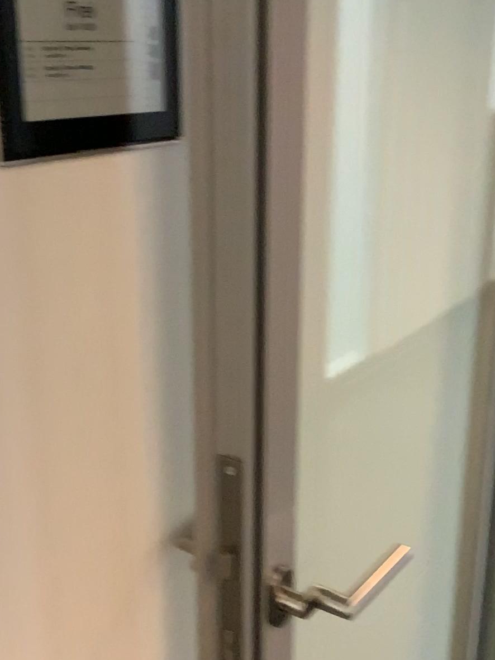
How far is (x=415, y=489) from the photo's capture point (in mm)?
1513

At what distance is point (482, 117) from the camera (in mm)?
1416

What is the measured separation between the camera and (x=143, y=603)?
1.00m

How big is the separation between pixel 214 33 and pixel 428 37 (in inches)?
21.8

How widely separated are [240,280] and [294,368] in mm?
315

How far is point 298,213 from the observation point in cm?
86

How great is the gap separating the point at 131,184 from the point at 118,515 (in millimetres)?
358

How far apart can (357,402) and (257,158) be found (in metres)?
0.60

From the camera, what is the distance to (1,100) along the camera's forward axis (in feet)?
2.40

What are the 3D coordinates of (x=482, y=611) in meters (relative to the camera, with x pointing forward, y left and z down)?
(1.81, -0.48, 0.57)

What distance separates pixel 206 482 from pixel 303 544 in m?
0.37

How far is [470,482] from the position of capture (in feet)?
5.52

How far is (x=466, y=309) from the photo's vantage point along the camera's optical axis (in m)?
1.52

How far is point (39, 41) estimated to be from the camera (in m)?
0.75

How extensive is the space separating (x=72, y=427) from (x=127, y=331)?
111 millimetres

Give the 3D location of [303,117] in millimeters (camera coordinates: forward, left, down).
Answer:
(833, -52, -200)

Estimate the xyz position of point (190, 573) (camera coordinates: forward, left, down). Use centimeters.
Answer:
(114, 7, 31)

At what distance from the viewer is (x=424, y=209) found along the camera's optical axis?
4.36ft
